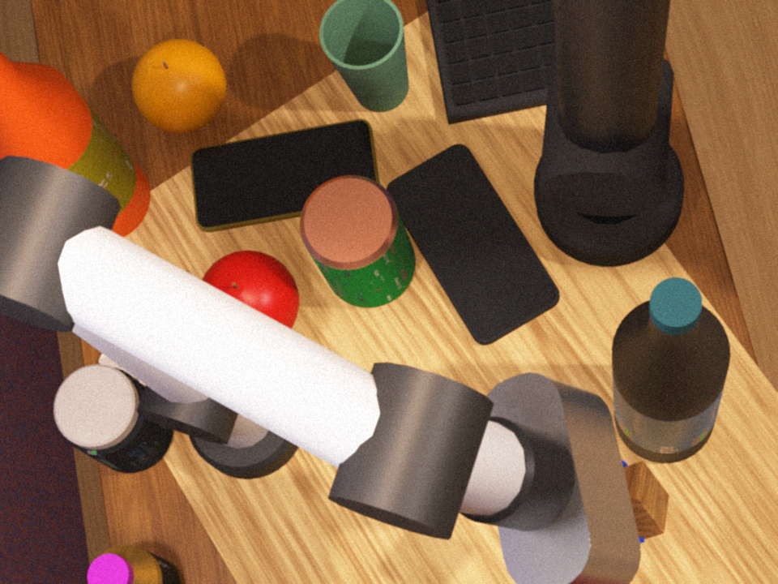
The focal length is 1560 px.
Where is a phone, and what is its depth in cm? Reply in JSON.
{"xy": [472, 245], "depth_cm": 123.7}
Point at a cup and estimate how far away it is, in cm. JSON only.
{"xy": [367, 44], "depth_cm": 127.1}
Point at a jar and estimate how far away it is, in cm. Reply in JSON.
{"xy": [109, 419], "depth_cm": 114.0}
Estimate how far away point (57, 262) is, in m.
0.794
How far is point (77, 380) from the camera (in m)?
1.153
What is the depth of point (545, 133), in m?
1.109
